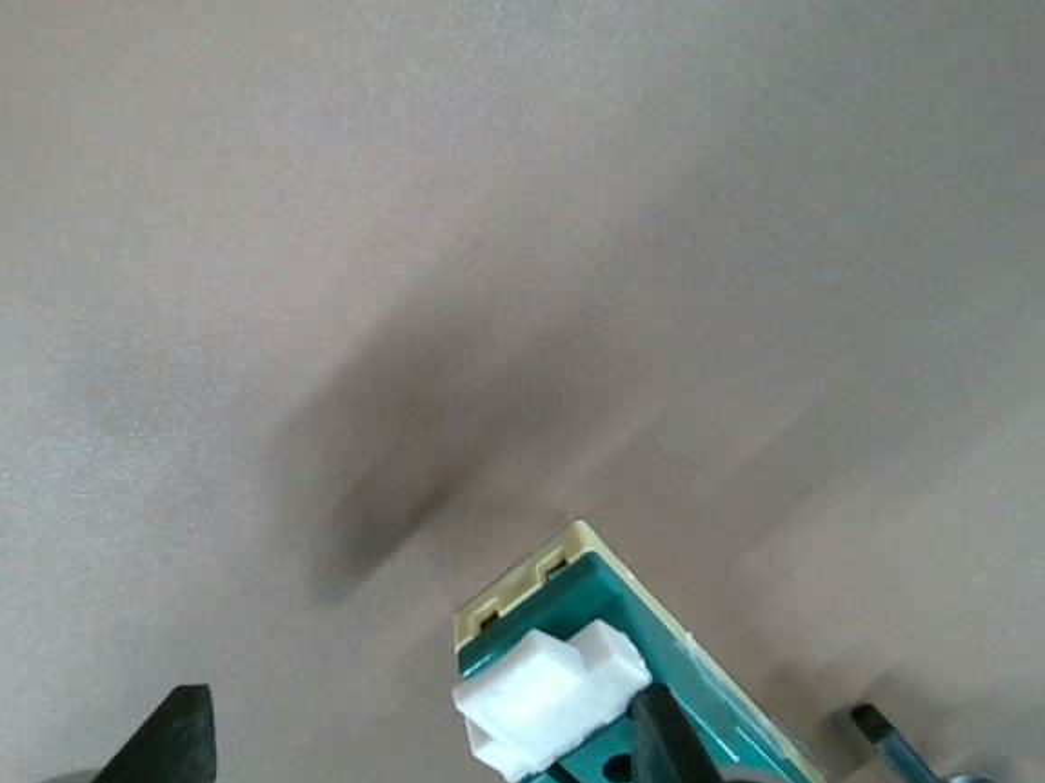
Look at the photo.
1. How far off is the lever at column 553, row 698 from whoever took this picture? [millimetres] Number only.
144
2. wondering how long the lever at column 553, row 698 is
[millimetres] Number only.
42
